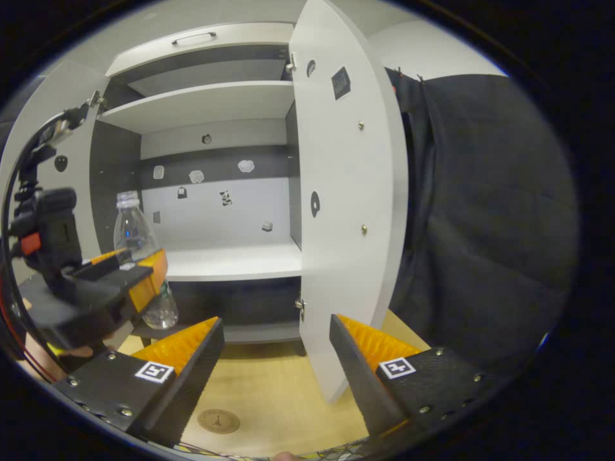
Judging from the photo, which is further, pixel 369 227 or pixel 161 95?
pixel 161 95

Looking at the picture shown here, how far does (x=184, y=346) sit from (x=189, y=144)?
2.145 feet

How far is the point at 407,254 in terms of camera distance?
0.92 meters

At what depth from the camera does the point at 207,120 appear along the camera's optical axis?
0.49m

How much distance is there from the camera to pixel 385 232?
0.485ft

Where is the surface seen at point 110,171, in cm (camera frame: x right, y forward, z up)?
(-48.6, 31.4, 18.2)

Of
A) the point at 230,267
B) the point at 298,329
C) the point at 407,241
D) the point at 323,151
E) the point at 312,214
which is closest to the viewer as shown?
the point at 323,151

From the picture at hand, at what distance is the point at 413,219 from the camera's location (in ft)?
2.85

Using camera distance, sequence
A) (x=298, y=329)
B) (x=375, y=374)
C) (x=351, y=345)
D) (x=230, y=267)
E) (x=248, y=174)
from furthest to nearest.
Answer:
(x=248, y=174) > (x=298, y=329) > (x=230, y=267) > (x=351, y=345) > (x=375, y=374)

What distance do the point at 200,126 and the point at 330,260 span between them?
2.018ft

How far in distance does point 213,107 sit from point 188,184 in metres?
0.28

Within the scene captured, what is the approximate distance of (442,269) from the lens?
0.83 meters

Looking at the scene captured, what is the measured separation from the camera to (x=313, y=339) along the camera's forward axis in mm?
344

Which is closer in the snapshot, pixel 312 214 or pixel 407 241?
pixel 312 214

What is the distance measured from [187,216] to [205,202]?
82 millimetres

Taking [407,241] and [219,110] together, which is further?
[407,241]

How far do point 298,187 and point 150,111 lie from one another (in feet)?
1.50

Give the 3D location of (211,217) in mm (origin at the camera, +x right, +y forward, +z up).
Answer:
(-299, 589, 49)

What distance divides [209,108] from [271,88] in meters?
0.19

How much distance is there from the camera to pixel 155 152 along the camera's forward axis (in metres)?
0.48

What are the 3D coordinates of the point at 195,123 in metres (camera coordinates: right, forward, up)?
(-0.342, 0.502, 0.399)

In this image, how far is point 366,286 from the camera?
175 millimetres

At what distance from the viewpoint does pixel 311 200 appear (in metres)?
0.32
